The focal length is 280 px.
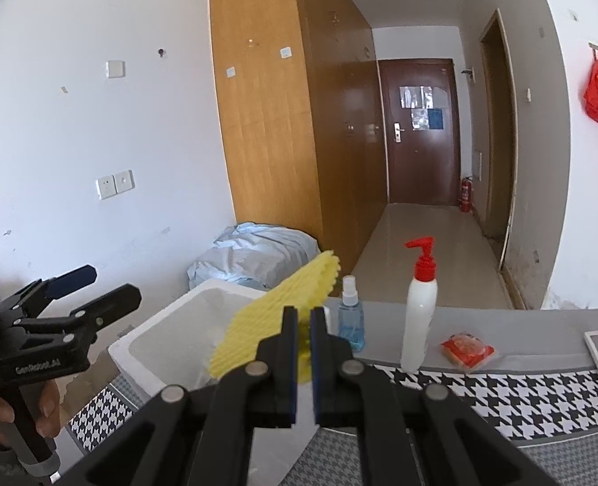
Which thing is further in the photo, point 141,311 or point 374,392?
point 141,311

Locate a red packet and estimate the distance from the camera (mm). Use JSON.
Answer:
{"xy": [466, 349], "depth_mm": 333}

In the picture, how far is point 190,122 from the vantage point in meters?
1.294

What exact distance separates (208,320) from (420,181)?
3699 millimetres

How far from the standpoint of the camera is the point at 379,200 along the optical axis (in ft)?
10.073

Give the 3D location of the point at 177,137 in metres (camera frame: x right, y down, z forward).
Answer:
(-0.623, -0.540, 1.237)

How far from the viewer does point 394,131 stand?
3.321 meters

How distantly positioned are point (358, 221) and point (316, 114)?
1.100 m

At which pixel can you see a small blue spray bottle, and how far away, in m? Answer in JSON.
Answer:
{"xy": [350, 320], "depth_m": 0.394}

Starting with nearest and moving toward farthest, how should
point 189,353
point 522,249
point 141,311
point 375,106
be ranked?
point 189,353
point 141,311
point 522,249
point 375,106

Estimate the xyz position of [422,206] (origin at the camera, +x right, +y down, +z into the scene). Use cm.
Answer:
(168.6, -50.6, 346.5)

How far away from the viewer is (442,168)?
10.604 feet

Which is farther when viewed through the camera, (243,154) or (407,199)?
(407,199)

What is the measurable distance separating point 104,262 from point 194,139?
800mm

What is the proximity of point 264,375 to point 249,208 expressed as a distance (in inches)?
64.49

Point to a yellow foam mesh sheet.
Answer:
(276, 315)

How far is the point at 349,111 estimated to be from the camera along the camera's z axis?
187.9cm

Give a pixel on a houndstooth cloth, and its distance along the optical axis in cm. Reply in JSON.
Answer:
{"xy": [503, 391], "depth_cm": 26.2}

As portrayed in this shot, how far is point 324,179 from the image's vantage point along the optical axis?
148.7 centimetres

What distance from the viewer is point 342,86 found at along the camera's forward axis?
171.3 centimetres

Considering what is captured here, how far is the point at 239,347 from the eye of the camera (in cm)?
13.9
